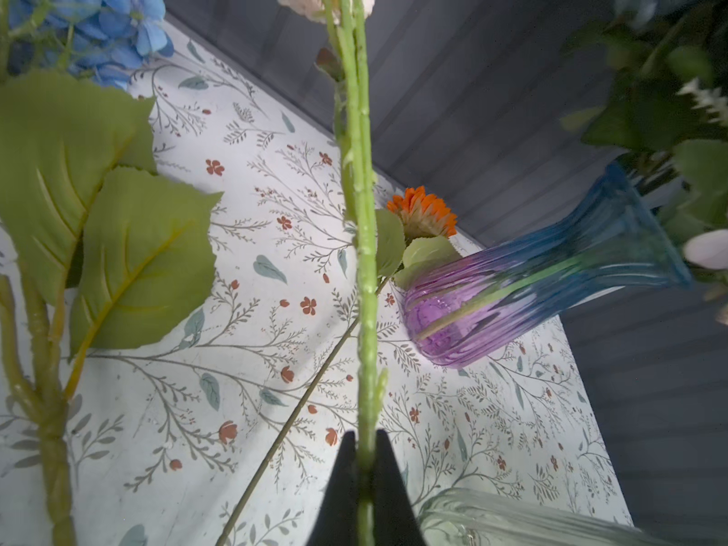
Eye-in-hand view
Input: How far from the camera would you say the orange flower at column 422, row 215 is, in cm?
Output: approximately 35.4 centimetres
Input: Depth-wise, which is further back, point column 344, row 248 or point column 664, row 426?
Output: point column 664, row 426
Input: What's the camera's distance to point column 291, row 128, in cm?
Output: approximately 36.3 centimetres
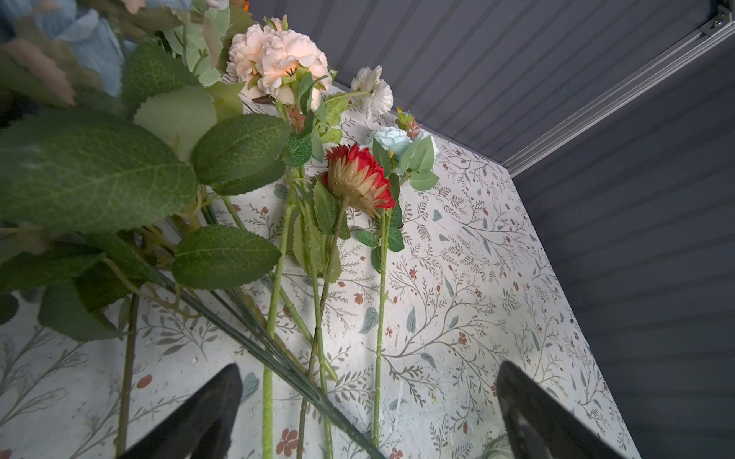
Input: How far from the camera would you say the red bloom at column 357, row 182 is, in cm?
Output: approximately 28.0 centimetres
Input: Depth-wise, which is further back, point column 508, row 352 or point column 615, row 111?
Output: point column 615, row 111
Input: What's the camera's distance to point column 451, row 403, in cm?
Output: approximately 29.4 centimetres
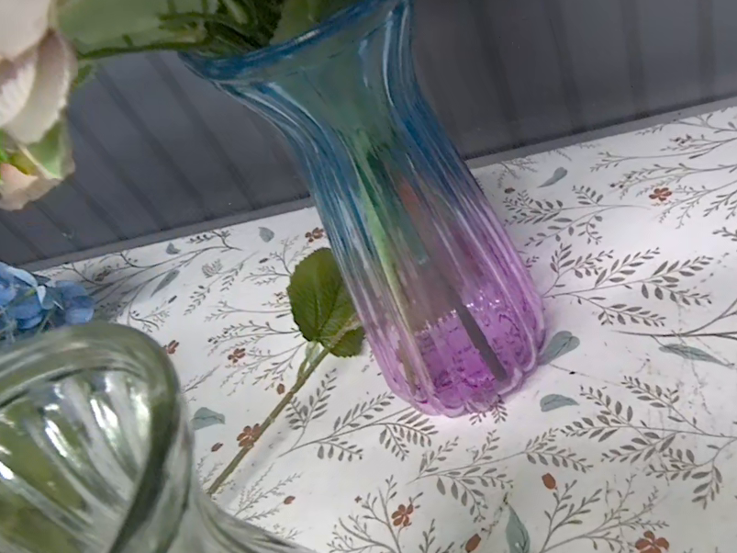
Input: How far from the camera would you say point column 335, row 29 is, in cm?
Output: approximately 23.4 centimetres
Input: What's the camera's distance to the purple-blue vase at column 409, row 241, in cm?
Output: approximately 30.5 centimetres
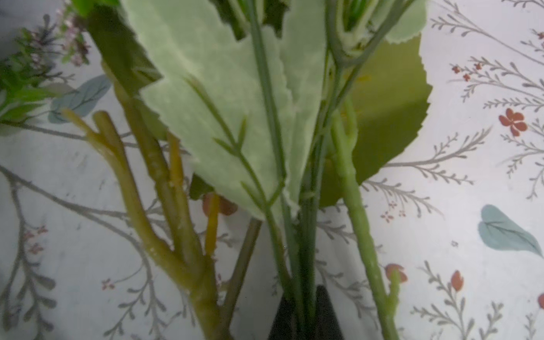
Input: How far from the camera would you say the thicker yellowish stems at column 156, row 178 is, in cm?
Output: approximately 11.6 centimetres
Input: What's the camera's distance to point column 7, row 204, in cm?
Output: approximately 11.8 centimetres
